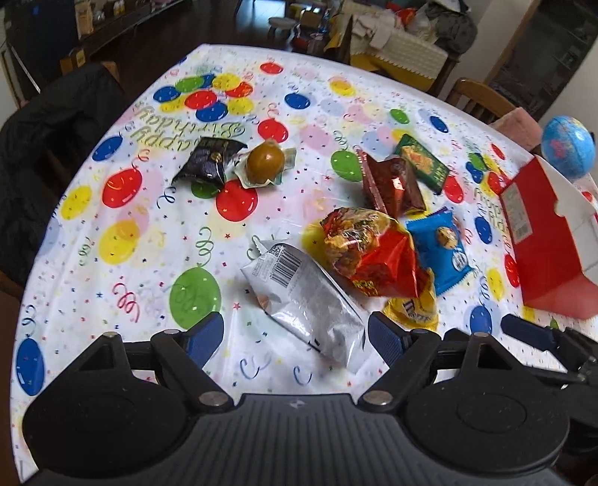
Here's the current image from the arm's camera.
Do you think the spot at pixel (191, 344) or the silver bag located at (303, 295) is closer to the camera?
spot at pixel (191, 344)
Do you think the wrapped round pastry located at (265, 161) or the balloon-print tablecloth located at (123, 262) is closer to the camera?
balloon-print tablecloth
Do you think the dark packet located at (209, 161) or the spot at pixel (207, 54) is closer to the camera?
dark packet located at (209, 161)
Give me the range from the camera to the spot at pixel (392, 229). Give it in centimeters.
20.8
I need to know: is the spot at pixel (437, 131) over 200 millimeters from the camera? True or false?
true
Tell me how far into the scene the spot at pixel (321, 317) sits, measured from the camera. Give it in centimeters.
21.3
